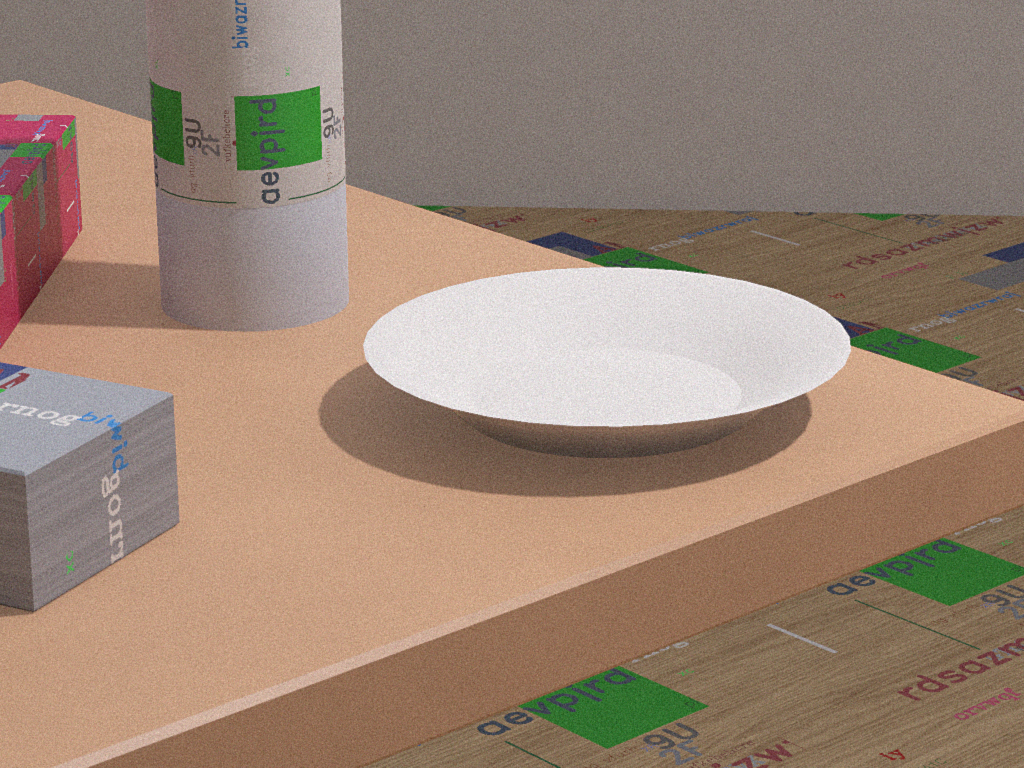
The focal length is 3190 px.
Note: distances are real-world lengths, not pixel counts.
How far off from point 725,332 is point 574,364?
0.153ft

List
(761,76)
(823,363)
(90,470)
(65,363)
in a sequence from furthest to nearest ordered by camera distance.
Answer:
1. (761,76)
2. (65,363)
3. (823,363)
4. (90,470)

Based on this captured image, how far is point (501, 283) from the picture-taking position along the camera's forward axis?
97.2 centimetres

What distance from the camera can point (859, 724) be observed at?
96.37 inches

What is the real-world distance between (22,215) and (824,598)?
1.740m

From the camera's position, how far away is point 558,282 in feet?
3.204

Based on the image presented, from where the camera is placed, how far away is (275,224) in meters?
0.981

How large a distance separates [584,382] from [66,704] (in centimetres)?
24.1

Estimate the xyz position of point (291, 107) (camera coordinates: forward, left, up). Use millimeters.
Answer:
(971, 67, 84)

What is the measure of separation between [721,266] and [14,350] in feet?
8.521

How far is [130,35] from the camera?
3745mm

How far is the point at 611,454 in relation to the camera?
2.894 ft

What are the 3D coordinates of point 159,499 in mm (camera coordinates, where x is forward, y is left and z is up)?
(831, 92, -30)

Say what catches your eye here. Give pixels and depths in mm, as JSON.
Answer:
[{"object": "plate", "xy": [607, 357], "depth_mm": 952}]

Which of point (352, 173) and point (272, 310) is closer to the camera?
point (272, 310)

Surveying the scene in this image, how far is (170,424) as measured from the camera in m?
0.831

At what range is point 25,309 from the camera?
1.008m

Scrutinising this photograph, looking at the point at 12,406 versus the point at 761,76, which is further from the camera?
the point at 761,76
